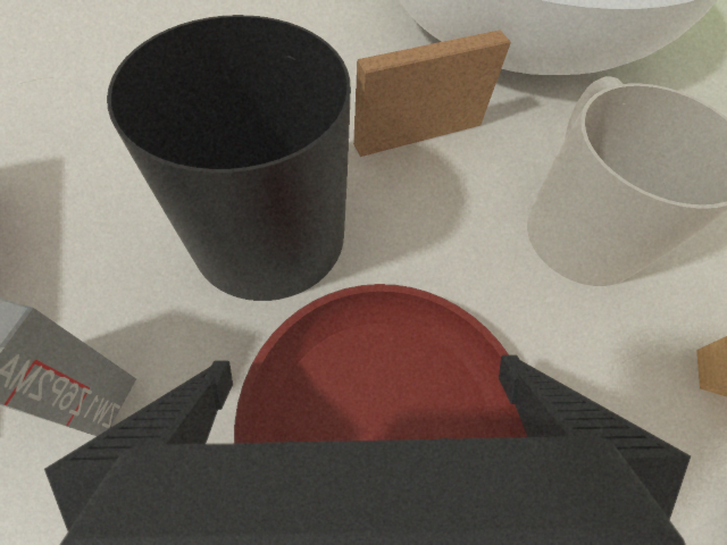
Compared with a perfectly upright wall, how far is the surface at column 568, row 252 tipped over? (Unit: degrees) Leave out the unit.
5
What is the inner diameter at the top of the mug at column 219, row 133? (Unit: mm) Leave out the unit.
80
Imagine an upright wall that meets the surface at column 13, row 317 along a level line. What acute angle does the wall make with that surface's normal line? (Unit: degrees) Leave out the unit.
1
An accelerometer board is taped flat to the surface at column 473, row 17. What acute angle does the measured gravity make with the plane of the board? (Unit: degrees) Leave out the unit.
8
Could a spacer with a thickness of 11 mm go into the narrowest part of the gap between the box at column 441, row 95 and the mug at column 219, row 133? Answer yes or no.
Yes.
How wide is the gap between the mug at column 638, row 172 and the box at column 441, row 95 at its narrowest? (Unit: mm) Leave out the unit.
46
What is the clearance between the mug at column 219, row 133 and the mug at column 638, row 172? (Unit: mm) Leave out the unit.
97
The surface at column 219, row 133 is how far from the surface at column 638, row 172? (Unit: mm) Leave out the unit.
219
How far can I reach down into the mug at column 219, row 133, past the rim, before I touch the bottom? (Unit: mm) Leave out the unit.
85
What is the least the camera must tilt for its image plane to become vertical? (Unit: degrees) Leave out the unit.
60
